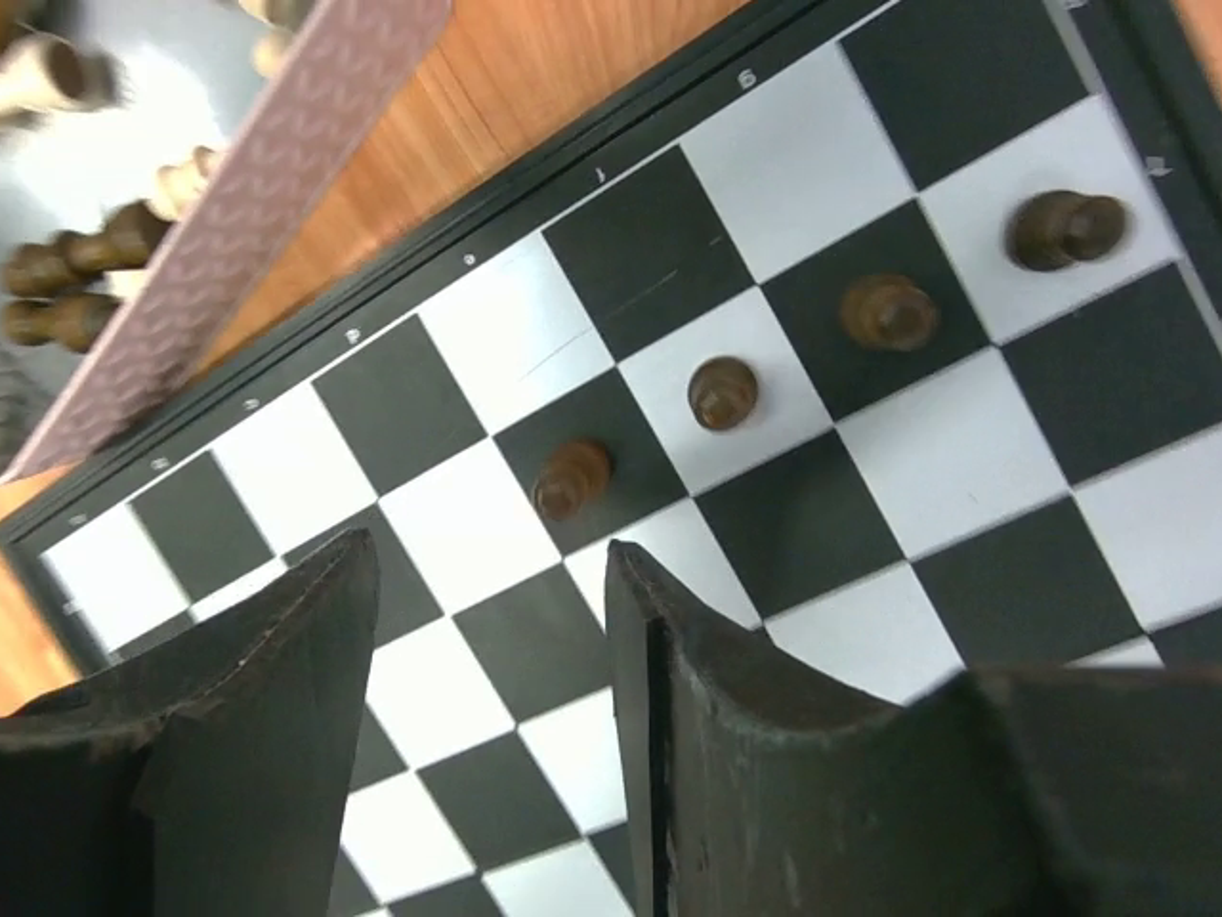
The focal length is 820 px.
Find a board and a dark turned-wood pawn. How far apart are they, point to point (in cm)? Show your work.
Board: pixel (1026, 491), depth: about 17.5 cm
Dark turned-wood pawn: pixel (1066, 230), depth: about 14.1 cm
Difference in the image plane: about 4.9 cm
Depth difference = 17.5 - 14.1 = 3.4 cm
Distance = sqrt(difference in the image plane^2 + depth difference^2) = sqrt(4.9^2 + 3.4^2) = 6.0 cm
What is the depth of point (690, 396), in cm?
17.2
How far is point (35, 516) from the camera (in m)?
0.242
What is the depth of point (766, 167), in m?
0.172
